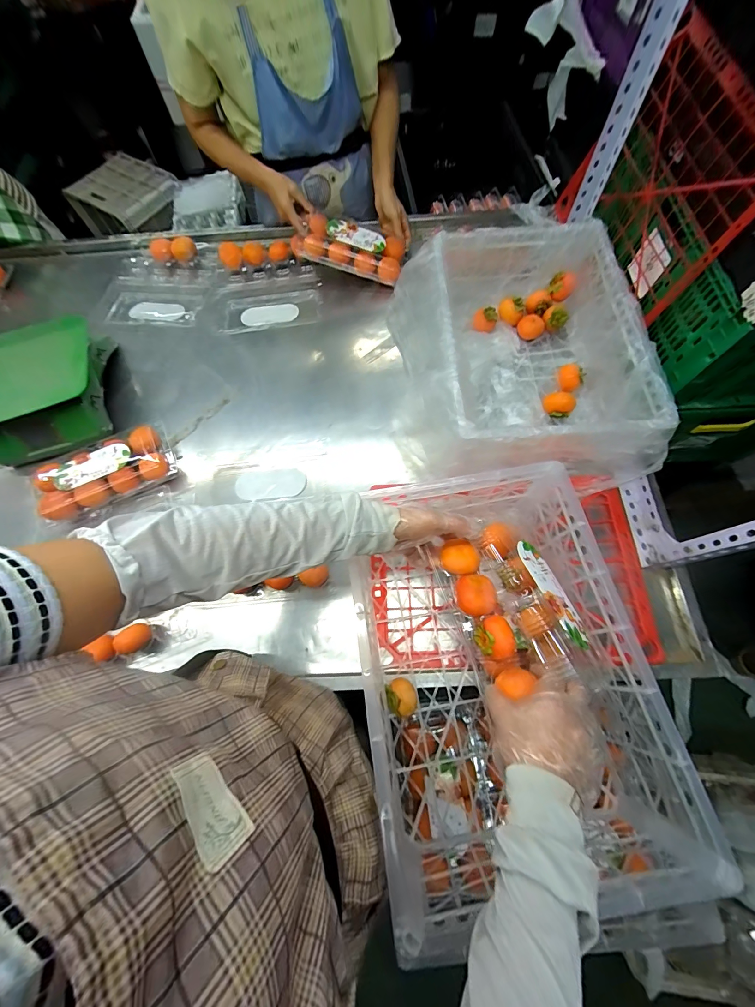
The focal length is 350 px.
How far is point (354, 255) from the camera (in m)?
0.799
